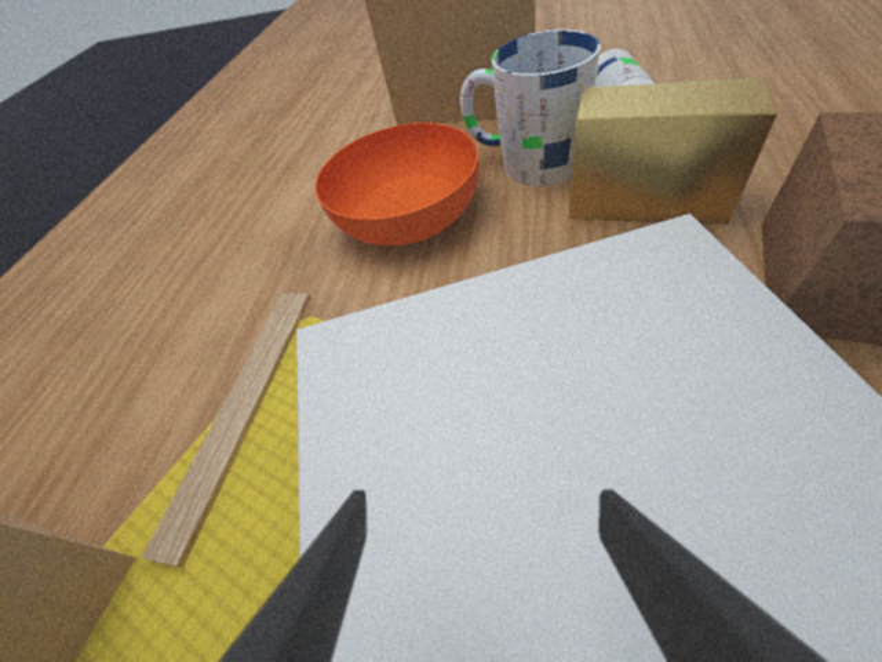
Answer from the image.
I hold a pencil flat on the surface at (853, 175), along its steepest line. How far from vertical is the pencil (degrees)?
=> ~90 degrees
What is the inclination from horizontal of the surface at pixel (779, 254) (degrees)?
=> ~90 degrees
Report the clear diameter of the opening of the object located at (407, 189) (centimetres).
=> ~12.6 centimetres
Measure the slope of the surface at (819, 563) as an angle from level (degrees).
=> ~0 degrees
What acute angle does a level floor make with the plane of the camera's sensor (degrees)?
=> ~39 degrees
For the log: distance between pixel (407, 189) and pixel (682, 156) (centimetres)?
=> ~21.1 centimetres
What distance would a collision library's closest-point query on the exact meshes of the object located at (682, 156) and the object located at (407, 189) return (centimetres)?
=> ~6.8 centimetres
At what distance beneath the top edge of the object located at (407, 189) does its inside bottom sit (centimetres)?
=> ~3.8 centimetres
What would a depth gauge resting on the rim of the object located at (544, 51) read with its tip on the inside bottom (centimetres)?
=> ~8.1 centimetres
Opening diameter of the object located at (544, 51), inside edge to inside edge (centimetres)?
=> ~7.2 centimetres
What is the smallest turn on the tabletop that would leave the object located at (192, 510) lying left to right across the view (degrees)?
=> ~79 degrees
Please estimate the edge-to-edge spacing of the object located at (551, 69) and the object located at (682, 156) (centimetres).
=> ~0.6 centimetres
